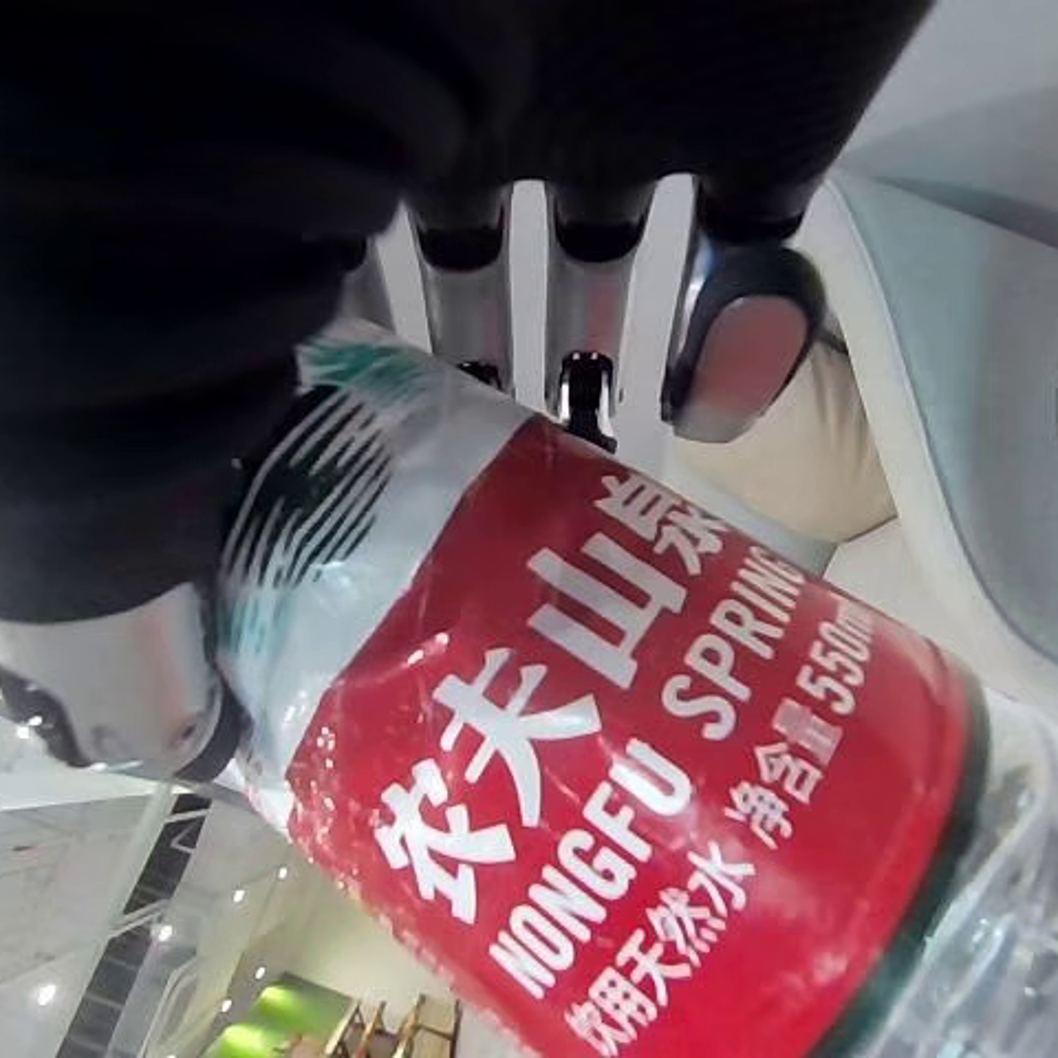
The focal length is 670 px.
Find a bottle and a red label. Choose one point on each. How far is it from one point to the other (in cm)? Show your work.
Bottle: pixel (682, 805), depth: about 6.4 cm
Red label: pixel (638, 776), depth: about 6.5 cm
Gap in the image plane: about 0.5 cm
Depth gap = 6.5 - 6.4 = 0.1 cm
Straight-line distance = sqrt(gap in the image plane^2 + depth gap^2) = sqrt(0.5^2 + 0.1^2) = 0.5 cm
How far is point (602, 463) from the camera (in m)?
0.086
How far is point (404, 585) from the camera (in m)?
0.074
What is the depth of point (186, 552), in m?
0.062
